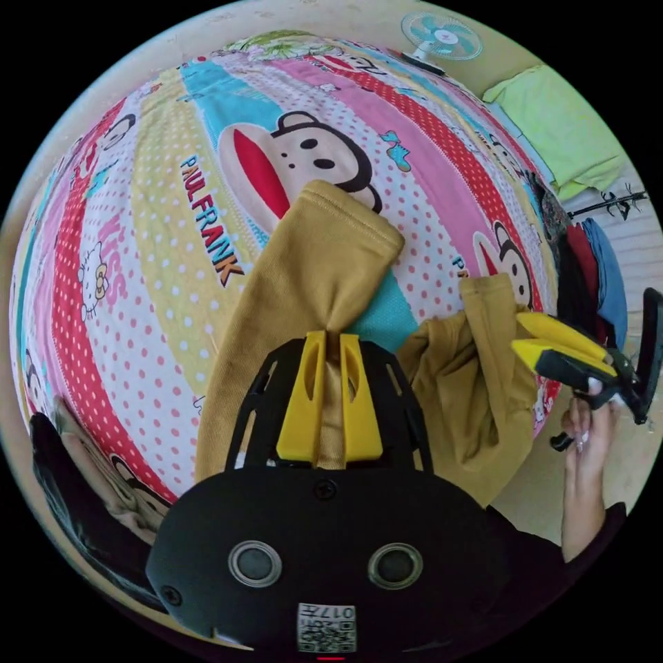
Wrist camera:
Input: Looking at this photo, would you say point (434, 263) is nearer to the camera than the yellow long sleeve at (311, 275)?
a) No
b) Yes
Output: a
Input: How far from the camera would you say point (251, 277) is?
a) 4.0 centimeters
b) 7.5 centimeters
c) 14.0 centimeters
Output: c
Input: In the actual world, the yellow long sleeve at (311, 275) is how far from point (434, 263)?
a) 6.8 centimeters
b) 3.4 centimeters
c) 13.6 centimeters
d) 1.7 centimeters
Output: c
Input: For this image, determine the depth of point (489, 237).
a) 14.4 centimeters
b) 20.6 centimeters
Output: b
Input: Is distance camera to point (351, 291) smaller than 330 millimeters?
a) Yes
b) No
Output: a
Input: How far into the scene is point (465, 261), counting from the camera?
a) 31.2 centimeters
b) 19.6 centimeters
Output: b
